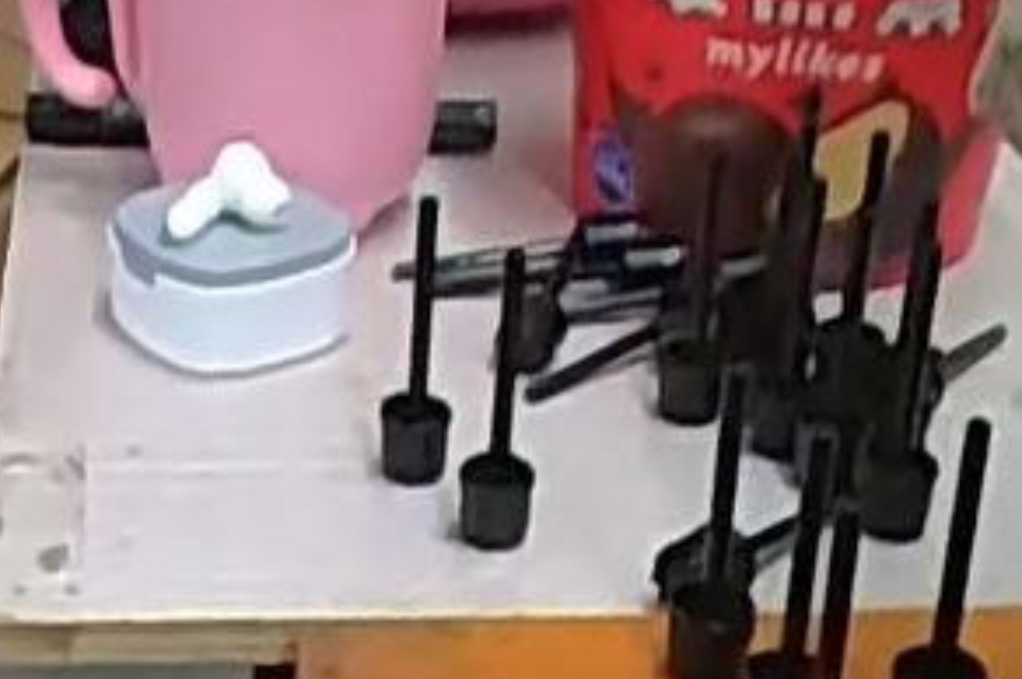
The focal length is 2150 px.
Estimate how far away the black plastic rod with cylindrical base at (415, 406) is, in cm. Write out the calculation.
Opposite edges: (418, 199), (418, 486)
Actual size ≈ 6.0 cm
Apparent size = 486 - 199 = 287 px
Depth = focal length · actual size / apparent size = 2150 · 6.0 / 287 = 44.9 cm
